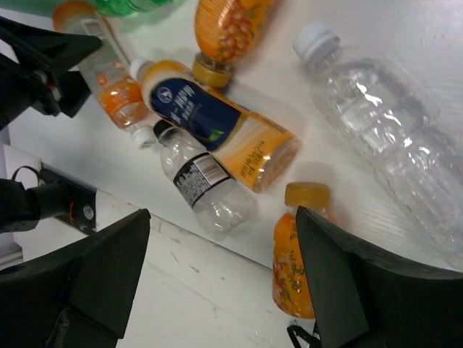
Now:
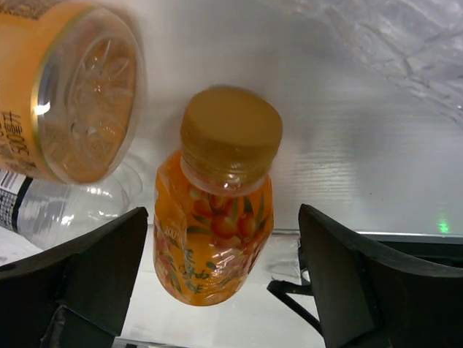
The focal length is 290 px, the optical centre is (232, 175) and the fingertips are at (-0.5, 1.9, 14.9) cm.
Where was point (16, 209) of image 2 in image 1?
[203, 193]
